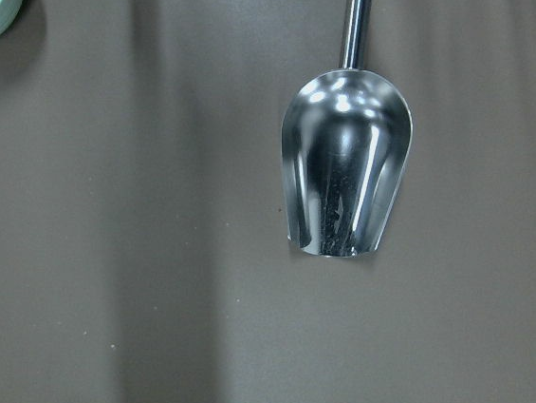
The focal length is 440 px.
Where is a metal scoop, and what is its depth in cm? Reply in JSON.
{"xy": [346, 126], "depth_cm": 32.7}
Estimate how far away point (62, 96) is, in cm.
38.2
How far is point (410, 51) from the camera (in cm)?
36.1
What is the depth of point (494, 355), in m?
0.347
